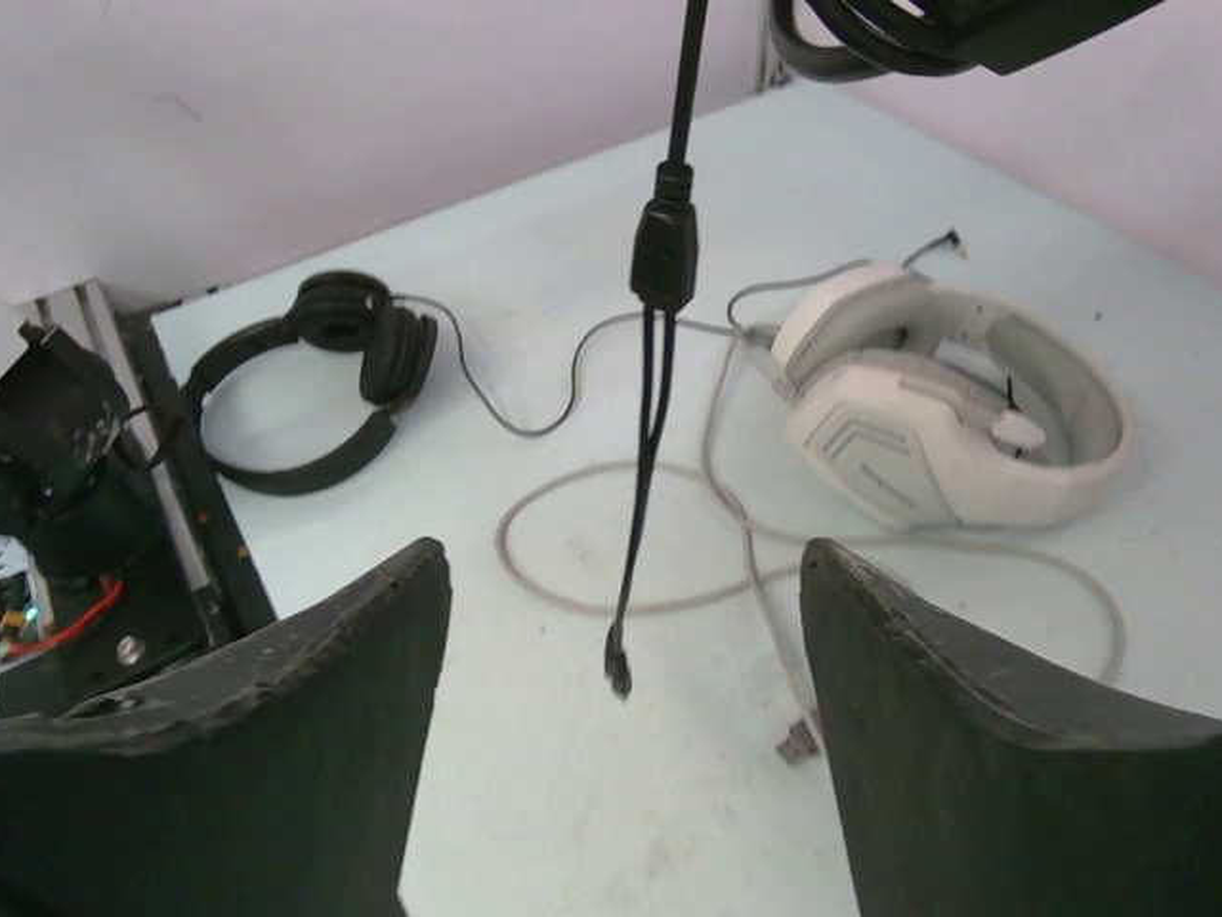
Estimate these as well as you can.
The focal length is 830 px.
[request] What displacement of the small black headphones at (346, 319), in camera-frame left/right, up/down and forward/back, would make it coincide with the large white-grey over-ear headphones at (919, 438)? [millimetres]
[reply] 347 right, 86 down and 139 back
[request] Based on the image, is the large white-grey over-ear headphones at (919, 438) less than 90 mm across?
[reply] Nope
